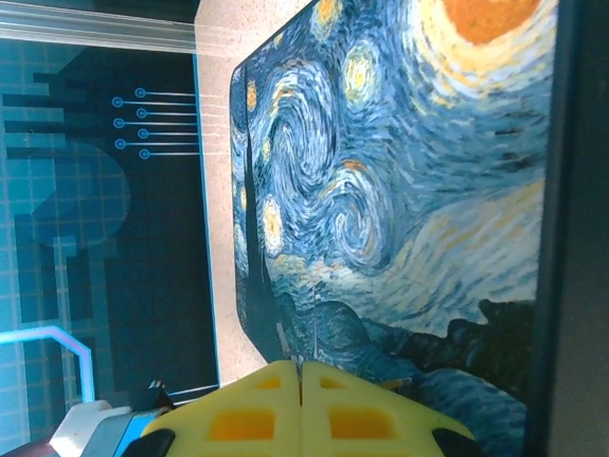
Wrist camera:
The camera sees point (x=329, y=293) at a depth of 4 in.
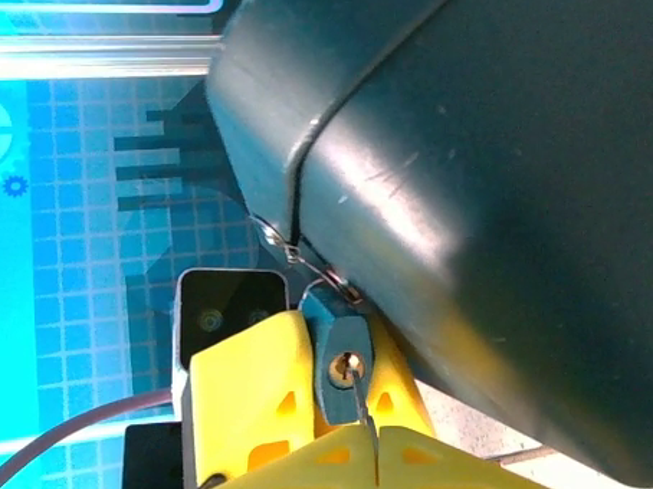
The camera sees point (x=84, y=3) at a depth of 28 in.
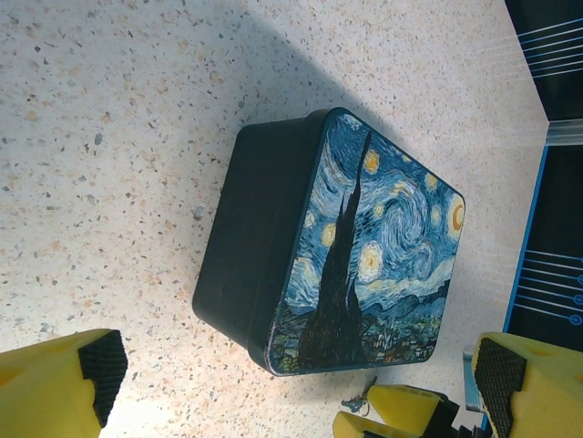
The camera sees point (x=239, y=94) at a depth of 8 in.
